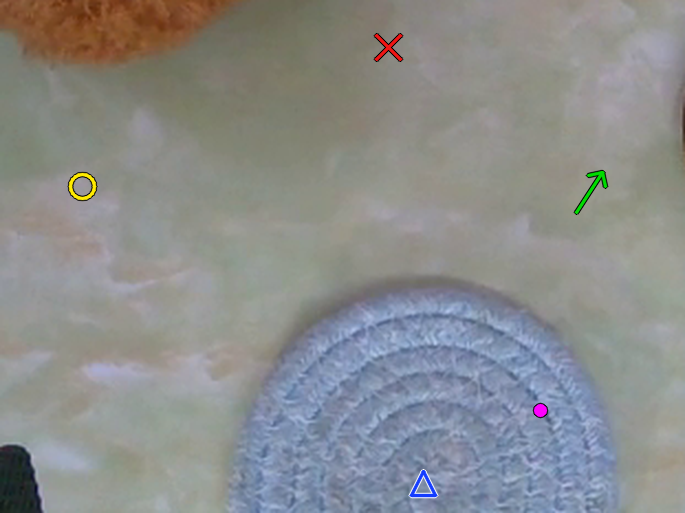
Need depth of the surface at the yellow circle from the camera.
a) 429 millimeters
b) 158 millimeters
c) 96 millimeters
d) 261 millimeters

d) 261 millimeters

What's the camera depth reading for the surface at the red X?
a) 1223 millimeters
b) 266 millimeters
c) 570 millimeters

b) 266 millimeters

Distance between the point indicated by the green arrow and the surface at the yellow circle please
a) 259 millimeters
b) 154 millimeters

b) 154 millimeters

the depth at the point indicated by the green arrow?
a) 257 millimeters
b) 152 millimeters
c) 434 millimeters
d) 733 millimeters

a) 257 millimeters

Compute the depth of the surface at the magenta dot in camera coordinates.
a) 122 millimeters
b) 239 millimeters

b) 239 millimeters

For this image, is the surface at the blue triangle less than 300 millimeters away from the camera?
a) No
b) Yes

b) Yes

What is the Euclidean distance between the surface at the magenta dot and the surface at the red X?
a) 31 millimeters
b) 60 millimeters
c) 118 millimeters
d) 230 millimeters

c) 118 millimeters

